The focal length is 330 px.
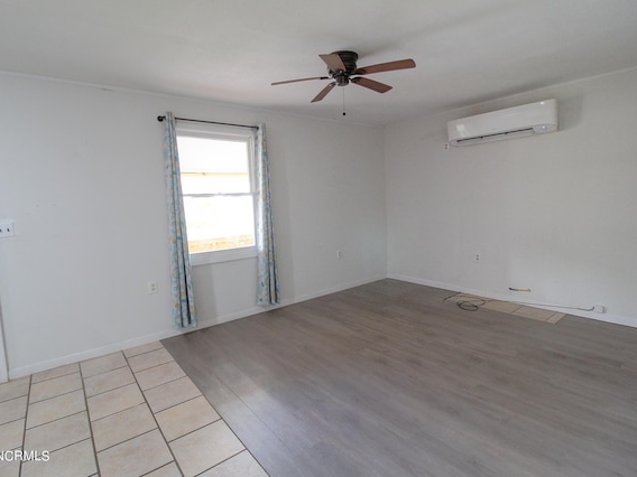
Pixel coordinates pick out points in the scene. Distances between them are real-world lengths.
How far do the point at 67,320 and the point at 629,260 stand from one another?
5.47 m

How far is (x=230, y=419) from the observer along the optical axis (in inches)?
86.4

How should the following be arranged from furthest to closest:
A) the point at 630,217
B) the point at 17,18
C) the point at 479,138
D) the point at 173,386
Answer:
the point at 479,138, the point at 630,217, the point at 173,386, the point at 17,18

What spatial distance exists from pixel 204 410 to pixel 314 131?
12.0 ft

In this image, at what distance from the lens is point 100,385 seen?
8.56ft

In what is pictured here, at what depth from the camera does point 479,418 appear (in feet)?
7.08

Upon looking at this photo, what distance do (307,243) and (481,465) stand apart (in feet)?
10.8

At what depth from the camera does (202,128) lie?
142 inches

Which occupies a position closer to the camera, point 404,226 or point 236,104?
point 236,104

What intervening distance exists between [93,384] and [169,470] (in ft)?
4.34

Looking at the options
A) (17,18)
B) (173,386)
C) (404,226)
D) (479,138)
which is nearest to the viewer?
(17,18)

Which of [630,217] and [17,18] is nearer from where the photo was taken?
[17,18]

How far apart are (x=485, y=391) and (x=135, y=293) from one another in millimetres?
3229

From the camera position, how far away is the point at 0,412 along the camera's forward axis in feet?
7.52

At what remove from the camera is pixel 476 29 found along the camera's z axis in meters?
2.31

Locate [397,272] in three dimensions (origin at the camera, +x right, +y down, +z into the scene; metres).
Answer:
(1.34, 0.58, 5.68)

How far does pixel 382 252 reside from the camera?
5.73m

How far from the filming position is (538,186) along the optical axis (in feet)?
13.0

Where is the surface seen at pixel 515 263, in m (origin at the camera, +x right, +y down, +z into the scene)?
(2.47, 0.32, 4.25)

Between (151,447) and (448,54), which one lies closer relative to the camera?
(151,447)

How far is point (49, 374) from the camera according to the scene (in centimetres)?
280

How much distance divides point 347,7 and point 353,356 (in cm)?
266

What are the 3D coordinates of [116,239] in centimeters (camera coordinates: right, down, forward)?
(-198, 0, 318)
